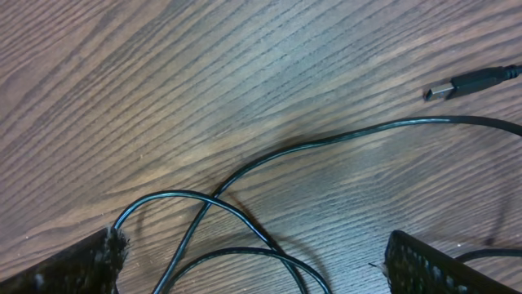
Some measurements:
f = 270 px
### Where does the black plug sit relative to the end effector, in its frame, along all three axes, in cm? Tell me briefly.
Move the gripper 13.2 cm right, 3.9 cm up and 9.4 cm forward.

